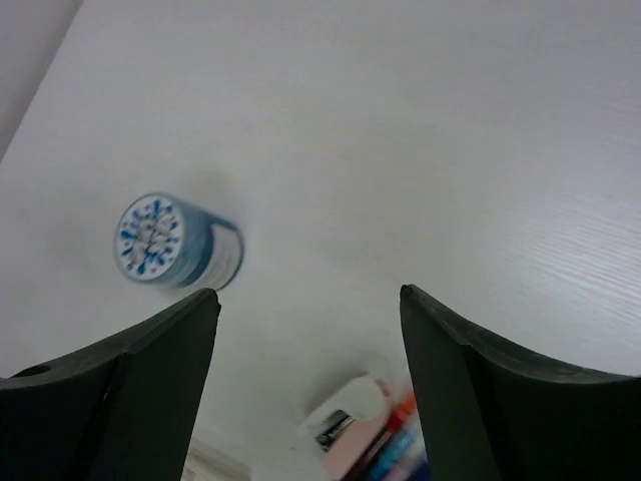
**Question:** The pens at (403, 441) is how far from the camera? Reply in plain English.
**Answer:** The pens at (403, 441) sits 9.6 in from the camera.

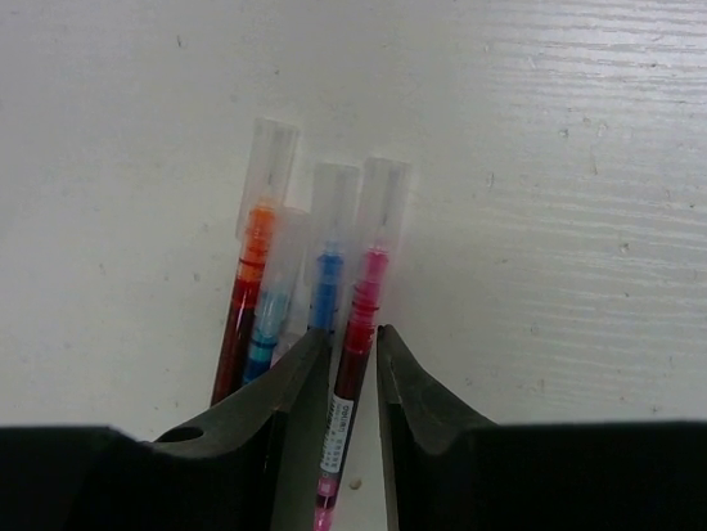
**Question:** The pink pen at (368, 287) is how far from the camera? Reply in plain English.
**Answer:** The pink pen at (368, 287) sits 6.8 in from the camera.

